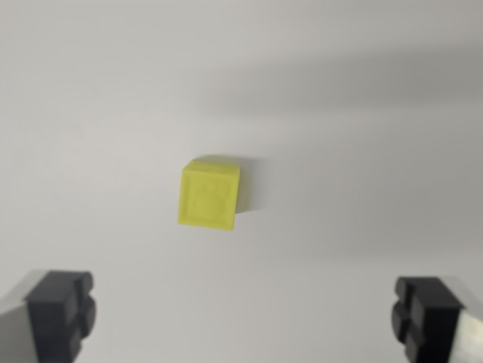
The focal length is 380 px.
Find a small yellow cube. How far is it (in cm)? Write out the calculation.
Pixel: (208, 194)
Edges: (204, 226), (212, 163)
Size in the image = √((212 − 204)² + (226 − 163)²) = 64 px
Real size ≈ 6.4 cm
Distance from the camera = focal length × real size ÷ size in the image = 380 × 6.4 ÷ 64 = 38.0 cm
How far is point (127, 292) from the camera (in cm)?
43.6
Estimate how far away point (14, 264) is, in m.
0.43
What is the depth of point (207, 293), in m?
0.43
